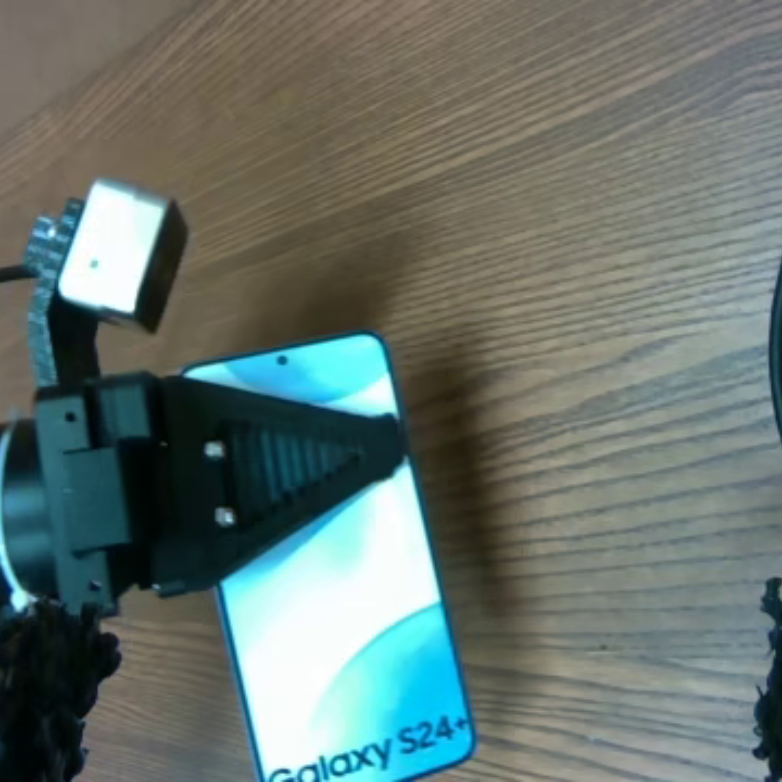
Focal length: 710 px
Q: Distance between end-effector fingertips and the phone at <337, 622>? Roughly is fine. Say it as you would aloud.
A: six inches
